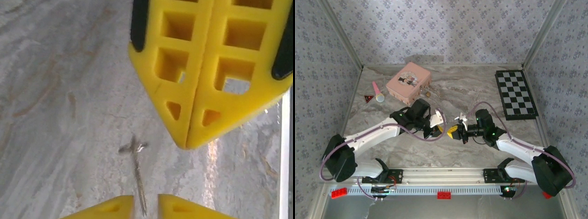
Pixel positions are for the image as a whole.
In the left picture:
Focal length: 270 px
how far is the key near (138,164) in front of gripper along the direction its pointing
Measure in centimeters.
Roughly 12.0 cm.
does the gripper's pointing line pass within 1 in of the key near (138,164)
No.
